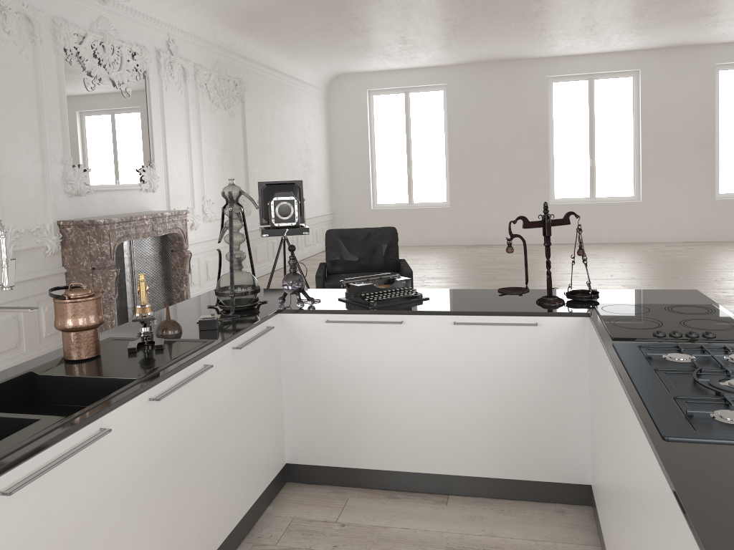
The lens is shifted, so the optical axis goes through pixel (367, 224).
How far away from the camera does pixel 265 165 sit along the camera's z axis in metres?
10.5

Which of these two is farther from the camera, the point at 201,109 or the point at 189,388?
the point at 201,109

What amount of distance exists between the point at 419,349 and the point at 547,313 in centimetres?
61

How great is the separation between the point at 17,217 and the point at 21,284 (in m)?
0.57

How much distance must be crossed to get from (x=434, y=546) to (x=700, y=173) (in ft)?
39.1

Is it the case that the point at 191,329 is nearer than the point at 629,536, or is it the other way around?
the point at 629,536

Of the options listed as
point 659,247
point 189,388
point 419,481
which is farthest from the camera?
point 659,247

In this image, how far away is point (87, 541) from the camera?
5.70 feet

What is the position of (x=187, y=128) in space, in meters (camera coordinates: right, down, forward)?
(-2.29, -1.22, 8.07)

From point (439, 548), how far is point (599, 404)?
88 cm

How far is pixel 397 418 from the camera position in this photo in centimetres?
303

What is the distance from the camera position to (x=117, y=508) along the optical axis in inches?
73.4

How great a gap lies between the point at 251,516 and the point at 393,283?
1.28 metres

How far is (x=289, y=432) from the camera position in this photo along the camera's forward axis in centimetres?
317

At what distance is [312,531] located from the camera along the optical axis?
8.98ft

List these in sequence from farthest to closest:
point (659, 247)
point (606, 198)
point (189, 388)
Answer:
point (606, 198)
point (659, 247)
point (189, 388)

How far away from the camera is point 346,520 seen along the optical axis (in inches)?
111

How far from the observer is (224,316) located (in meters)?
3.02

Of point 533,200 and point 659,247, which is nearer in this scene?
point 659,247

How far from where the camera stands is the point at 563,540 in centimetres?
260

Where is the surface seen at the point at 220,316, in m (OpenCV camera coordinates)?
(-0.70, 0.44, 3.01)

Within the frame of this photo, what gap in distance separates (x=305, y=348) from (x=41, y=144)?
3818mm

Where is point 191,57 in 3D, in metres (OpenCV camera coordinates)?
(-2.28, -2.17, 8.23)
